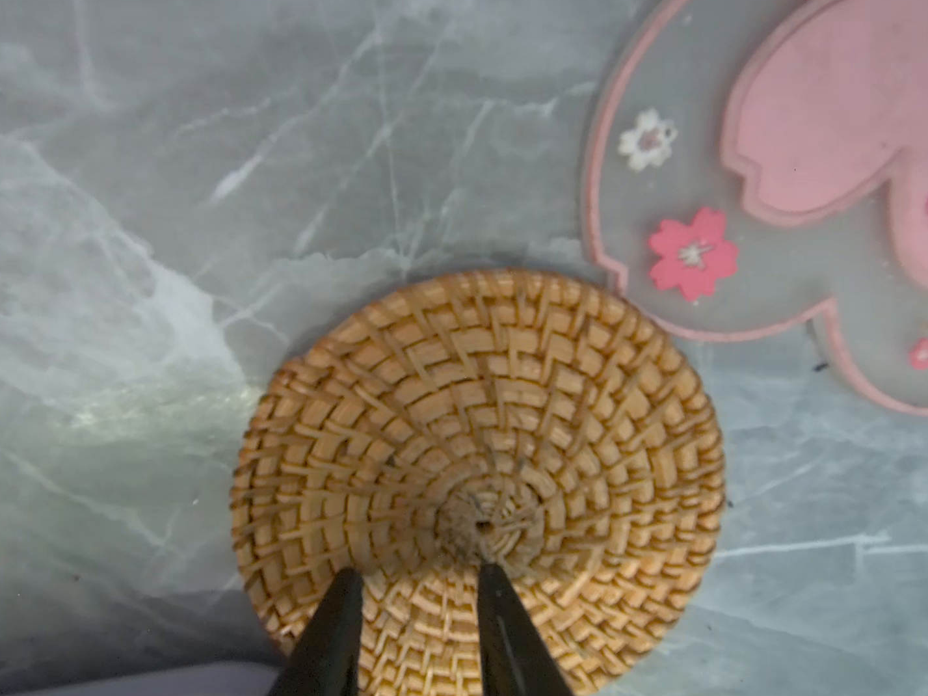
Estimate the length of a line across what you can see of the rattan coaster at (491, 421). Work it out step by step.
Physical span ≈ 10.6 cm
Edge pixels: (238, 566), (717, 426)
Apparent span = √((717 − 238)² + (566 − 426)²) = 499 px
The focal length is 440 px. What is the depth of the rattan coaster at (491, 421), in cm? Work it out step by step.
Distance = focal length × physical span ÷ apparent span = 440 × 10.6 ÷ 499 = 9.3 cm
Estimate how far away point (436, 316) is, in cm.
8.6
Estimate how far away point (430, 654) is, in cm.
9.9
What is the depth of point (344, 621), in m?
0.08
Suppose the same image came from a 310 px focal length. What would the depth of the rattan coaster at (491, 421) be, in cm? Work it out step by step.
Distance = focal length × physical span ÷ apparent span = 310 × 10.6 ÷ 499 = 6.6 cm
